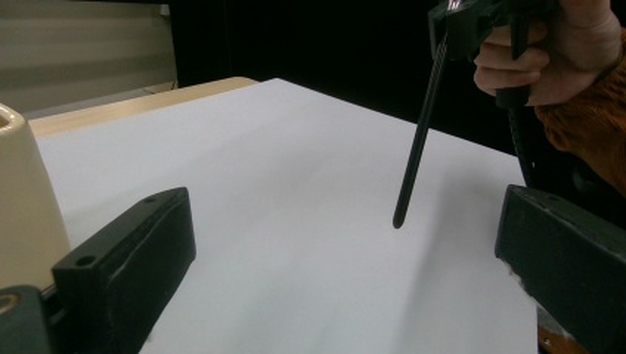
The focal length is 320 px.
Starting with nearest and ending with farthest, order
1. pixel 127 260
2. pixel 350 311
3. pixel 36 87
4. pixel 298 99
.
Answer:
pixel 127 260 < pixel 350 311 < pixel 298 99 < pixel 36 87

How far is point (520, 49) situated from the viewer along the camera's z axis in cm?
21.6

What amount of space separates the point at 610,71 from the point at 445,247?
19.3 cm

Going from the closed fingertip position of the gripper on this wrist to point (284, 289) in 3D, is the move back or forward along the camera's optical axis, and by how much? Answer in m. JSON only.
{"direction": "forward", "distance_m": 0.118}

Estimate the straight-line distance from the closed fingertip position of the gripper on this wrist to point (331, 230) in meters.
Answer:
0.186

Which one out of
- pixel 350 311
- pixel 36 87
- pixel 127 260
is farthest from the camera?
pixel 36 87

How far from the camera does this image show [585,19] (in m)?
0.222

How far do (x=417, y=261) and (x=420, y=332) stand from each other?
70 mm

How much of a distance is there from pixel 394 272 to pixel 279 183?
0.492 feet

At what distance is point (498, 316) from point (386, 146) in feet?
0.904

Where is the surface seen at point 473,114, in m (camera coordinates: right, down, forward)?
(0.485, -0.188, 0.961)

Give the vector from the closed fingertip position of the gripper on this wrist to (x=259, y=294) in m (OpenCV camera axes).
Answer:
(-0.048, 0.076, 0.112)

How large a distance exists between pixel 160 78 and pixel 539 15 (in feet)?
6.007

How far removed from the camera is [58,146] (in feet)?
1.106

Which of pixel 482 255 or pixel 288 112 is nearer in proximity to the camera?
pixel 482 255

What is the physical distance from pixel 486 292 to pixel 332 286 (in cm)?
12.8

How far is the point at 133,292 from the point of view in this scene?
0.062 m

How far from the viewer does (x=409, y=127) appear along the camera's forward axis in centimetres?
54.9

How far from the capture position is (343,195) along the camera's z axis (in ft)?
1.135

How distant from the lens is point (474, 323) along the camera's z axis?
23.1 centimetres

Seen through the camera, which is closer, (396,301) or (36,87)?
(396,301)

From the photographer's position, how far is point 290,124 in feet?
1.576

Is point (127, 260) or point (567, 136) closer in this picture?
point (127, 260)

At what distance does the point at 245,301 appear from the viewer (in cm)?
21.7

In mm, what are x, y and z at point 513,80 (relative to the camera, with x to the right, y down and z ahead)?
(158, -76, 250)

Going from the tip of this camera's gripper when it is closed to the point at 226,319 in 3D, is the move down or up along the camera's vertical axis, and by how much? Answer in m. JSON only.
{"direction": "down", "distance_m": 0.085}

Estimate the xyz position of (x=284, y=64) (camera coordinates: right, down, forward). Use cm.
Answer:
(-11.3, -45.1, 127.9)
